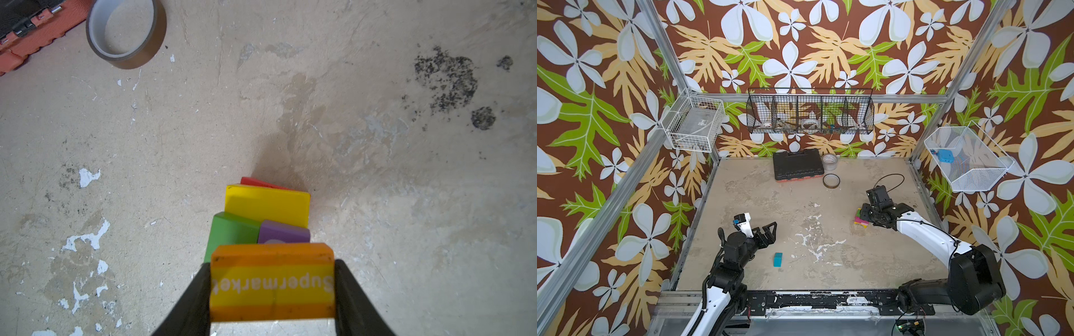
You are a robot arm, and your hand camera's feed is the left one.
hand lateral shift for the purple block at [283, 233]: 1cm to the right
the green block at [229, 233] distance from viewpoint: 12cm
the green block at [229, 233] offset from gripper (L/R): 2cm to the left
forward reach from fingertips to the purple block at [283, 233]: 2cm
